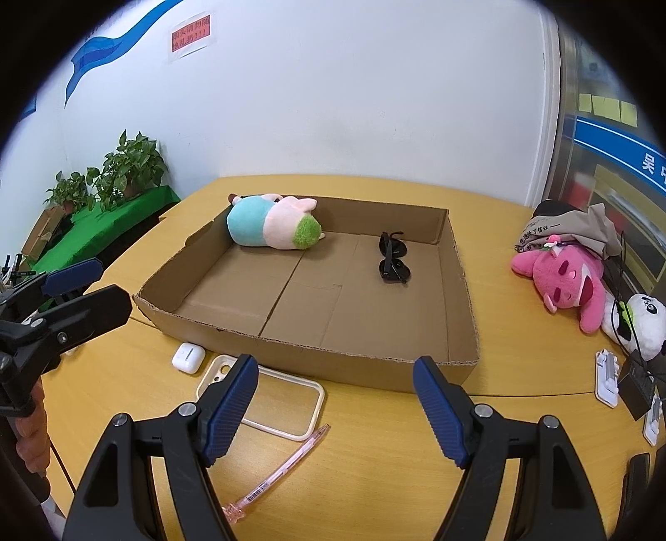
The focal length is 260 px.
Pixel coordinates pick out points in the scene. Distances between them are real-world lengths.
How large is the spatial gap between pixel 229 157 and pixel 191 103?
337mm

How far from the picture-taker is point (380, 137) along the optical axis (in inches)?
30.43

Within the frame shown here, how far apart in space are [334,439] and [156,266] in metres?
0.518

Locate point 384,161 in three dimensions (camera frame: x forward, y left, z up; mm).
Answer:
(830, -177, 455)

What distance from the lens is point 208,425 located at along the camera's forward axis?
0.066 m

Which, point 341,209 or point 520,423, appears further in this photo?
point 341,209

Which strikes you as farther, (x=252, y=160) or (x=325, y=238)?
(x=252, y=160)

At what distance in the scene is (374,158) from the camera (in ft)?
2.721

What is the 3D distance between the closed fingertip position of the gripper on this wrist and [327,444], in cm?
16.3

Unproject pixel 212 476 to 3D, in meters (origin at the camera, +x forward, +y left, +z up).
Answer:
(0.193, 0.130, -0.200)

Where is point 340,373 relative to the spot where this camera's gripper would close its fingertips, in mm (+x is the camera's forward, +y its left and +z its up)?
(132, -4, -54)

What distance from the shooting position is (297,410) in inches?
10.29

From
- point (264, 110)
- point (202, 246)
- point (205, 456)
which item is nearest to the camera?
point (205, 456)

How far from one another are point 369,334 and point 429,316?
0.323 ft

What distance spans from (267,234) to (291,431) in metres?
0.335

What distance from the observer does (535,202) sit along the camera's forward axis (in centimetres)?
73.9

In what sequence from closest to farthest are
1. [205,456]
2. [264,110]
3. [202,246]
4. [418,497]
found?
[205,456]
[418,497]
[202,246]
[264,110]

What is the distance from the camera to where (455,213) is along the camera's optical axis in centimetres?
64.8

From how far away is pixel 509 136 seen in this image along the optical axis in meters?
0.629

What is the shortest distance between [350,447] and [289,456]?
0.064 m

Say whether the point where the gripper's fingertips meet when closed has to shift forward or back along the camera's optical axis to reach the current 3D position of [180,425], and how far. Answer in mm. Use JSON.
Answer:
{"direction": "back", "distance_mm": 67}

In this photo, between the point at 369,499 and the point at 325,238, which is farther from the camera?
the point at 325,238

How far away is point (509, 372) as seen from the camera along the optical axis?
0.278m

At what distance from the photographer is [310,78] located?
66.5cm

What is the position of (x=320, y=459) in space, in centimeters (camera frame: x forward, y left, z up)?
(21.9, 1.5, -17.4)

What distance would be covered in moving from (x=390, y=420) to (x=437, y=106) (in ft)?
2.942

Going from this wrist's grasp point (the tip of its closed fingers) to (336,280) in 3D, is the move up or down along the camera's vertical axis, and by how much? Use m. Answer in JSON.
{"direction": "up", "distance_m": 0.049}
